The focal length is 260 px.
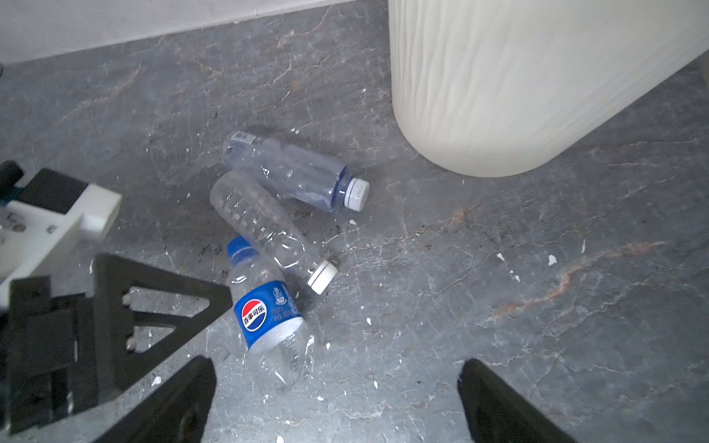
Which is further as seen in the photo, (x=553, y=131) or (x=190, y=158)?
(x=190, y=158)

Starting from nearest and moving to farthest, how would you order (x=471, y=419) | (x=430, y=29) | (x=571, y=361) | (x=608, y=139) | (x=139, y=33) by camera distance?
(x=471, y=419) < (x=430, y=29) < (x=571, y=361) < (x=608, y=139) < (x=139, y=33)

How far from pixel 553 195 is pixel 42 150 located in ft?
2.489

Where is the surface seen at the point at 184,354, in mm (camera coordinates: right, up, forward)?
(-200, -146, 286)

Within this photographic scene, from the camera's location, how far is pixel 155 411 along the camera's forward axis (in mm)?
59

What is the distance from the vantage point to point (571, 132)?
0.721 feet

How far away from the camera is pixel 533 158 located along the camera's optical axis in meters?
0.263

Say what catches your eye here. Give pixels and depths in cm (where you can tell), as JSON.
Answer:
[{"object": "clear ribbed bottle", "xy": [264, 228]}, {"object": "dark grey marbled floor", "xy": [501, 271], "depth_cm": 27.7}, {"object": "blue-tinted bottle", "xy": [295, 172], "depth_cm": 27.5}]

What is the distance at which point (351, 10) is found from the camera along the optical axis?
39.6 centimetres

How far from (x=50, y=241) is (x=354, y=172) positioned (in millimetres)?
267

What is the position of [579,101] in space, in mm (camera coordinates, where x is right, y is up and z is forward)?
(147, 74, 181)

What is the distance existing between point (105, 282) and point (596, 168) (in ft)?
1.414

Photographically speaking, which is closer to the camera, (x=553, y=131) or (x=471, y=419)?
(x=471, y=419)

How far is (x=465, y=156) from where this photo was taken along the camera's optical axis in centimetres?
27.1

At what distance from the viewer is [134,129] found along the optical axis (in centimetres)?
38.5

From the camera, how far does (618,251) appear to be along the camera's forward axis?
0.271 meters

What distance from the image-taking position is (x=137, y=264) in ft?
0.452

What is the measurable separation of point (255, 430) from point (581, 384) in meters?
0.314
